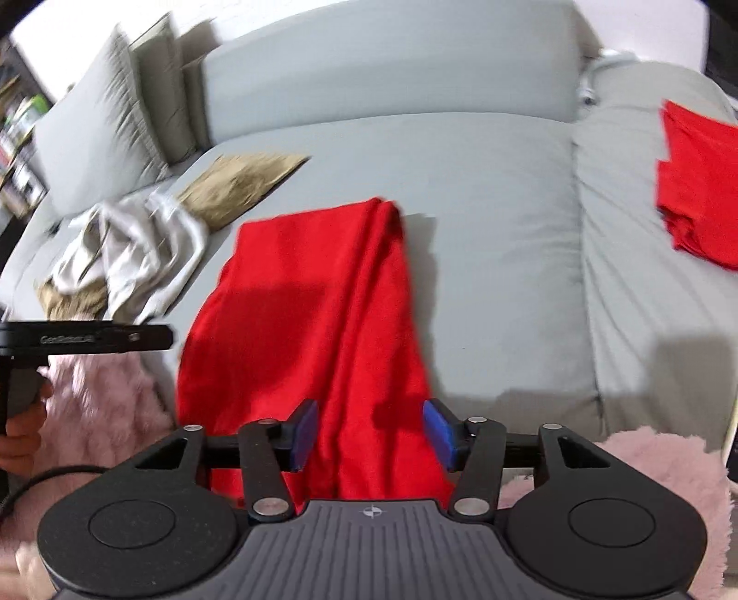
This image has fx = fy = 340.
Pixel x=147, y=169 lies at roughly 0.670 meters from the camera.
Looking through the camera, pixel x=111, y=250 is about 0.341 meters away.
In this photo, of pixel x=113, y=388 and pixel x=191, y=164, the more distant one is pixel x=191, y=164.
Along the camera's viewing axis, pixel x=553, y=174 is 0.373 meters out.
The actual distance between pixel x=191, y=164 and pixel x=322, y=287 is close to 0.725 meters.
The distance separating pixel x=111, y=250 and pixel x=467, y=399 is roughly 0.445 meters.
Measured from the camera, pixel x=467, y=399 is 0.226 meters away.
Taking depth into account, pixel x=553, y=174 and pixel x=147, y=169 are 0.886 meters apart.
